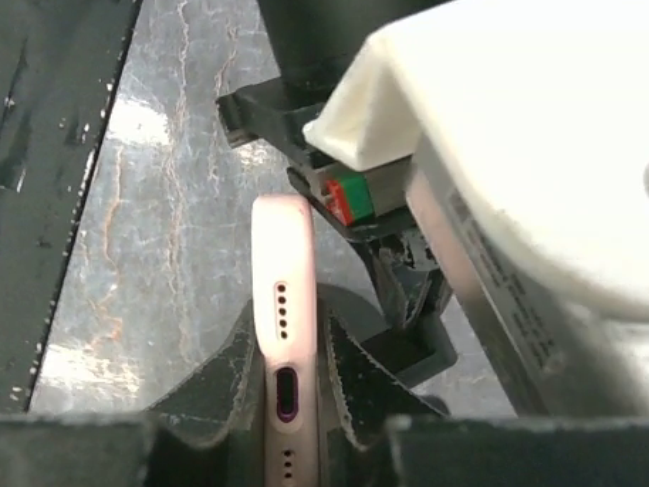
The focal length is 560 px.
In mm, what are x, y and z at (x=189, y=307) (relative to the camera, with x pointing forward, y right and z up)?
(368, -90, -43)

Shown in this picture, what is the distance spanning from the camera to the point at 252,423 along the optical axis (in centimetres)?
8.0

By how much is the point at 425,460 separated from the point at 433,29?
3.9 centimetres

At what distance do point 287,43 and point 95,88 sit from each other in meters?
0.29

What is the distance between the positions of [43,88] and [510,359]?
1.221 ft

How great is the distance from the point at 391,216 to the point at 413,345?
0.389 feet

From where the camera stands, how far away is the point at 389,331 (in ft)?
0.72

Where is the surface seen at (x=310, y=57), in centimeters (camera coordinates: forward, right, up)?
(11.8, -0.3, 4.0)

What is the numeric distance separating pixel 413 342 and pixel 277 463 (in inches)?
4.45

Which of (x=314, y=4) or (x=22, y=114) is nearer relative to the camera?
(x=314, y=4)

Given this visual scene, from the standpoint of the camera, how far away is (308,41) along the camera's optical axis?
116 millimetres

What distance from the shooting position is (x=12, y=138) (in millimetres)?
348

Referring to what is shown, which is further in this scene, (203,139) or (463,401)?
(463,401)

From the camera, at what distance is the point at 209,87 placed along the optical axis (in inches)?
14.93

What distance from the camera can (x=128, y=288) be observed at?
361 millimetres

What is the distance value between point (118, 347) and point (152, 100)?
0.17m

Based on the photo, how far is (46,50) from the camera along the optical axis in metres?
0.35

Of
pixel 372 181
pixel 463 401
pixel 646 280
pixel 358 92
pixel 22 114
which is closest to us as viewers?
pixel 646 280

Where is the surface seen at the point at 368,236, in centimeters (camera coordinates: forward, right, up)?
(9.9, 0.8, 0.1)

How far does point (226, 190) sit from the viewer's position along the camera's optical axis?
1.239 feet

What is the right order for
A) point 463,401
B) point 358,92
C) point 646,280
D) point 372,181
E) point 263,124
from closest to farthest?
point 646,280, point 358,92, point 372,181, point 263,124, point 463,401

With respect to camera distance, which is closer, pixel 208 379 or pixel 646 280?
pixel 646 280

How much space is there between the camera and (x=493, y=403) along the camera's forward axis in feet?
1.35
